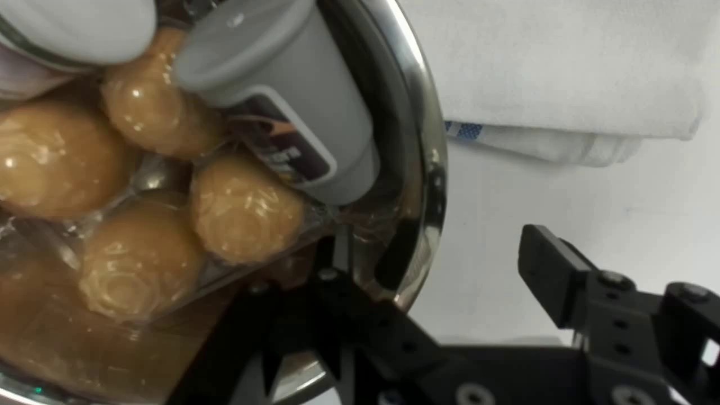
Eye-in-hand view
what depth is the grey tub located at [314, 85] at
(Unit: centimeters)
10.5 centimeters

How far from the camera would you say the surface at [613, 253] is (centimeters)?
23.2 centimeters

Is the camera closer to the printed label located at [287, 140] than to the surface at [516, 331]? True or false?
true

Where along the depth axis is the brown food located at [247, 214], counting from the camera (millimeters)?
127 millimeters

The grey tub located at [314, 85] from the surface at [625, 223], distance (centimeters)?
20.2 centimeters

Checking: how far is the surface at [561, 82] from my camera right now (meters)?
0.179 meters

